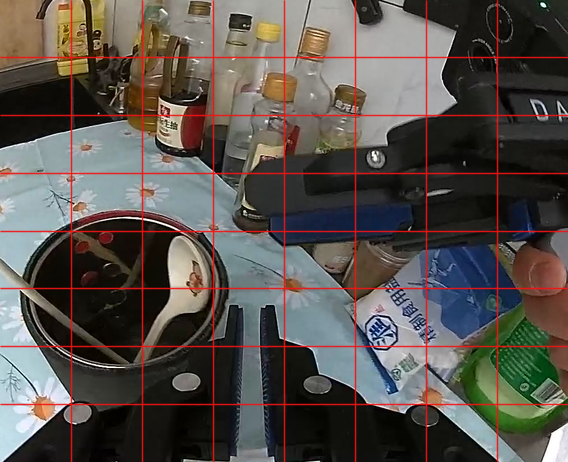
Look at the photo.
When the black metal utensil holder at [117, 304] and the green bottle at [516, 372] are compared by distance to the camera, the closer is the black metal utensil holder.
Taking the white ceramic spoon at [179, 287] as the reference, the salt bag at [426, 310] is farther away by 5.1 inches.
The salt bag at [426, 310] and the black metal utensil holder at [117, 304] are 11.3 inches apart.
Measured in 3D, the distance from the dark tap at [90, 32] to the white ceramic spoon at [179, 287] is 34.6 inches.
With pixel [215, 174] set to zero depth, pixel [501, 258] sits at -9.6 inches.
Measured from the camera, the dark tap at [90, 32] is 27.9 inches away.
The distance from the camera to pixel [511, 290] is 10.7 inches.
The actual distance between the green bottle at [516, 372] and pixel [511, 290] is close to 3.6 inches.
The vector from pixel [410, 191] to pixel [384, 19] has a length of 13.1 inches.
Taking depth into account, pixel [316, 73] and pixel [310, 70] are 0.3 inches apart.
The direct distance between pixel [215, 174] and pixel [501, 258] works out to 16.5 inches.
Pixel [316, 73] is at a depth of 14.9 inches.
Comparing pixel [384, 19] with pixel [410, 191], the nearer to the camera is pixel [410, 191].
